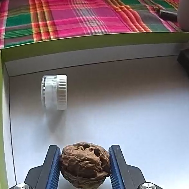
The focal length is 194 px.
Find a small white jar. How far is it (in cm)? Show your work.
Position in the image: (55, 92)
Edge pixels: (54, 74), (54, 109)
Size in the image = 109 - 74 = 35 px
Actual size: about 2.6 cm
Distance from the camera = focal length * actual size / size in the image = 194 * 2.6 / 35 = 14.4 cm
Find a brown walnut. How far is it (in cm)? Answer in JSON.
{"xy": [86, 166], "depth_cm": 9.8}
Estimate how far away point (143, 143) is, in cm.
14.2
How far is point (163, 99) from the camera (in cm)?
17.0
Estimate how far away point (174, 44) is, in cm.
19.4
